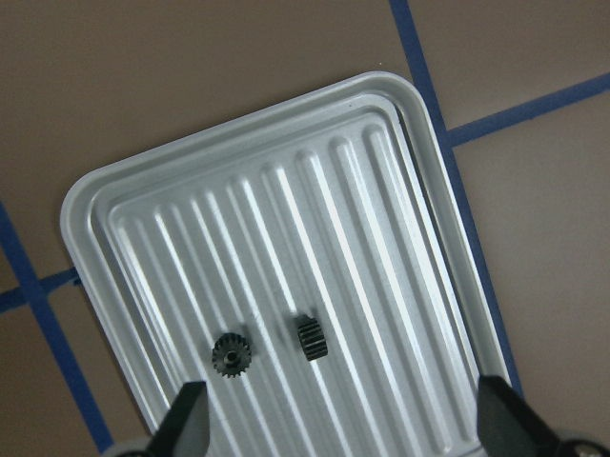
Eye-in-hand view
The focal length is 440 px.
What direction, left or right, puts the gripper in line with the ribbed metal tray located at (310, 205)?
Left, that's it.
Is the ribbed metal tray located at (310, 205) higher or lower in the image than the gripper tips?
The ribbed metal tray located at (310, 205) is higher in the image.
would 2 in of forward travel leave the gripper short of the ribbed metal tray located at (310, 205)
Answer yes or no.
Yes
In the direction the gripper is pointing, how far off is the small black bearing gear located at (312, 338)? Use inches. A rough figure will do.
It's 3 in.
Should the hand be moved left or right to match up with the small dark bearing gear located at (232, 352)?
Left, I think.
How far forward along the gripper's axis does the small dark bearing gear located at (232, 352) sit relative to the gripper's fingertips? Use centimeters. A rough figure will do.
Looks like 8 cm.
